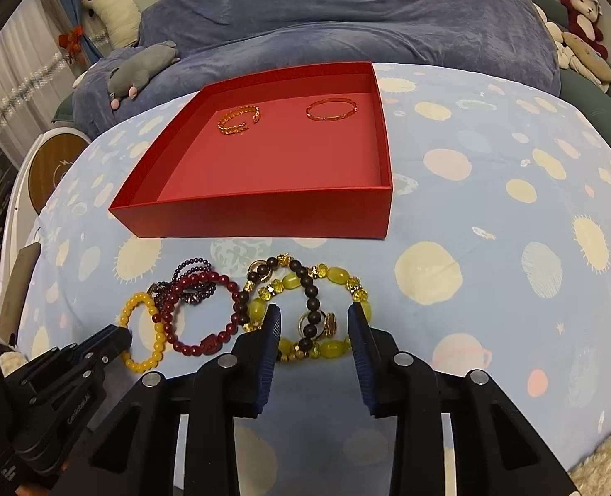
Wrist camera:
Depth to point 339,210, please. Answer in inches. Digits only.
6.1
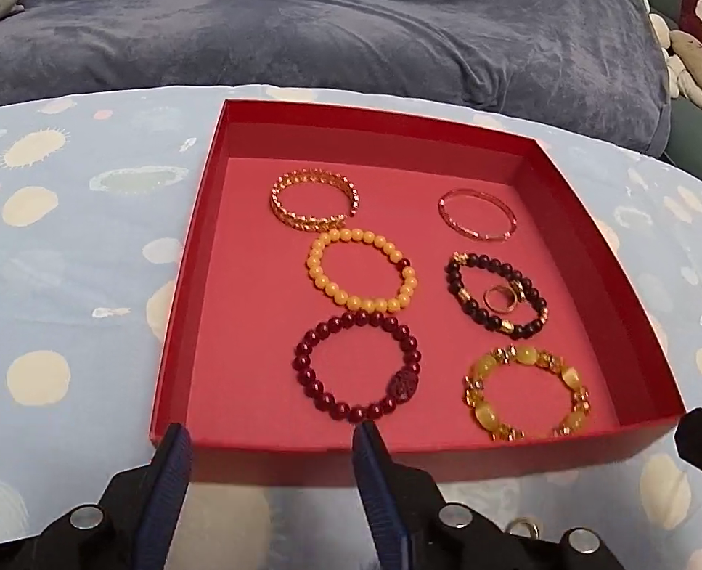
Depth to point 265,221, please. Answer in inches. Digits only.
10.7
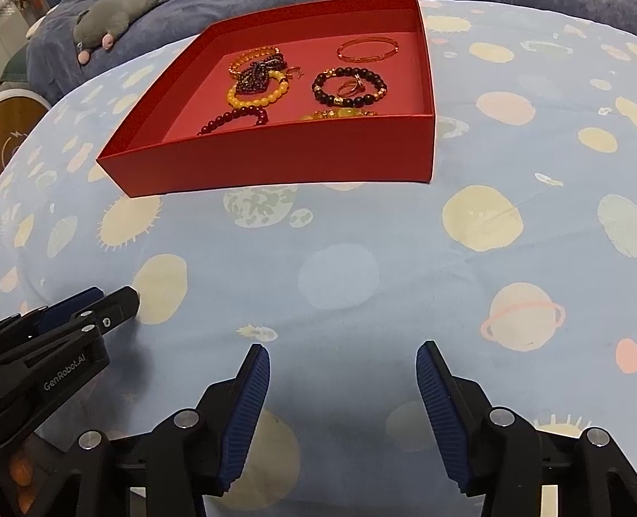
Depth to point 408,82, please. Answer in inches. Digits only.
10.0
